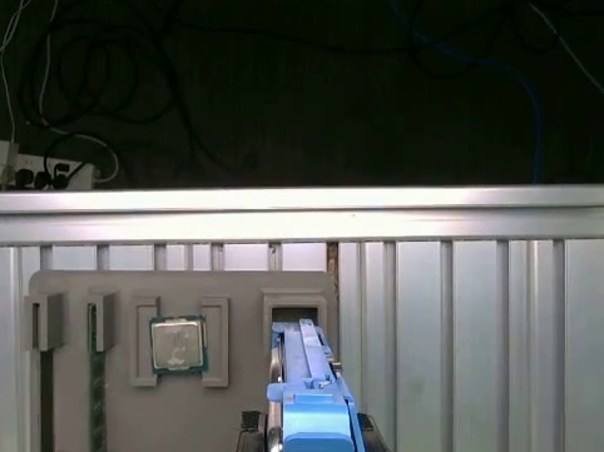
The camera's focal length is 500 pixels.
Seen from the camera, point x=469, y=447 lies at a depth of 34.8 cm.
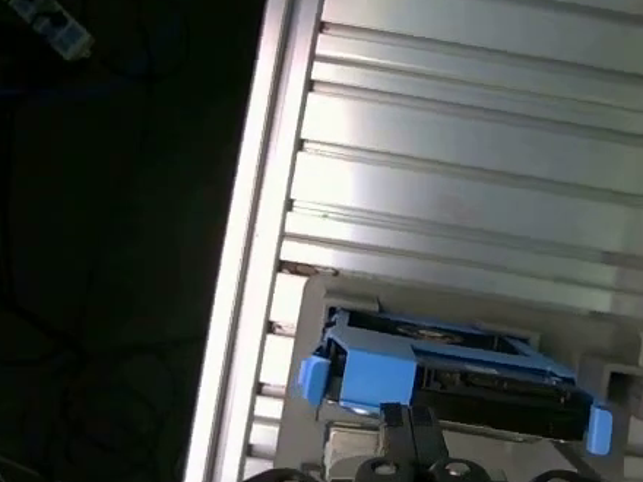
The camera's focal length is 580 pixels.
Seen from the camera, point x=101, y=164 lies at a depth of 124.1 cm.
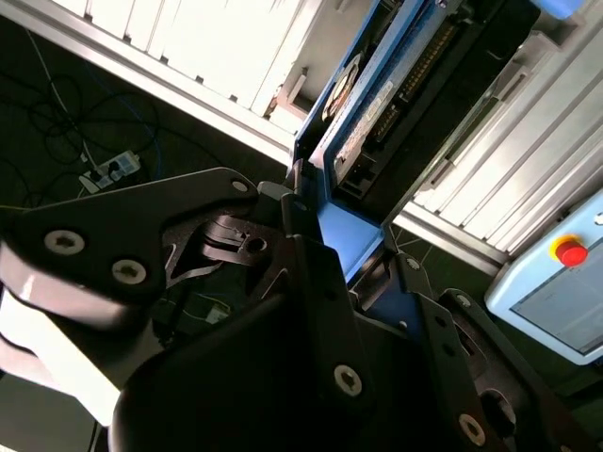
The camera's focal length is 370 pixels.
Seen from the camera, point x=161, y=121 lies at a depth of 125.9 cm.
